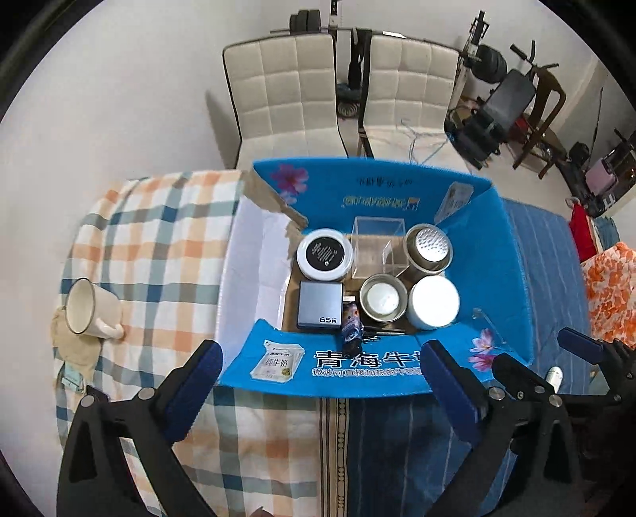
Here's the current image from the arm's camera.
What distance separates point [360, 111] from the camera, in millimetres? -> The camera is 803 mm from point [360, 111].
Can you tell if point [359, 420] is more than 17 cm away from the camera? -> yes
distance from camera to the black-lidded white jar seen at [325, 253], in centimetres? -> Roughly 30.4 cm.
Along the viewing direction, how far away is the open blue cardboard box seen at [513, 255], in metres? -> It's about 0.224 m away.
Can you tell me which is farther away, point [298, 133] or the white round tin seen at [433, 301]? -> The farther one is point [298, 133].
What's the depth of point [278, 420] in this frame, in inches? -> Close to 10.3 in.
